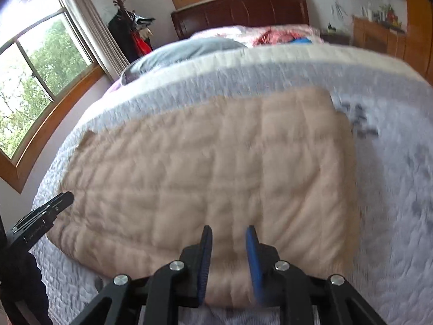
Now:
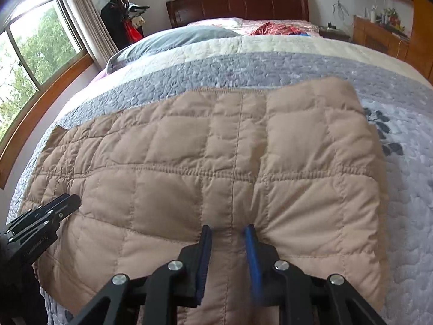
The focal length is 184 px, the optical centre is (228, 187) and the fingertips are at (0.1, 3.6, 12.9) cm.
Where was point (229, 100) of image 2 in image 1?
[234, 106]
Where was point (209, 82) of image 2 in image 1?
[218, 91]
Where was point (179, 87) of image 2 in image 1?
[194, 97]
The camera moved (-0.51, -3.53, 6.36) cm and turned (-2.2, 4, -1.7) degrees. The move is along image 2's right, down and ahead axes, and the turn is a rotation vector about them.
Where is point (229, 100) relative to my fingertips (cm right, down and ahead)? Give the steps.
Same point in image 1: (234, 106)
Lens distortion: small
With the camera's turn undone = (234, 106) rotated by (2.2, -4, 1.7) degrees = (224, 97)
Disparity in x = 224 − 229 = -5 px, too small to triangulate
Depth by eye ≈ 16.8 cm
Right of the camera ≈ 0.1 cm
Down from the camera ≈ -8.5 cm
From the fingertips = (right, down, depth) − fingertips = (0.1, -8.5, 16.8) − (0.1, 3.6, 12.9) = (0.0, -12.1, 3.9) cm
Would the fingertips close on that exact spot? no
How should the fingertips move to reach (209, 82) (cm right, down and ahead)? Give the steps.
Same point in image 1: (218, 91)
Lens distortion: too large to triangulate
Depth by eye ≈ 26.4 cm
Right of the camera ≈ -3.1 cm
Down from the camera ≈ -17.0 cm
From the fingertips = (right, down, depth) − fingertips = (-3.1, -17.0, 26.4) − (0.1, 3.6, 12.9) = (-3.2, -20.6, 13.5) cm
Would the fingertips close on that exact spot? no
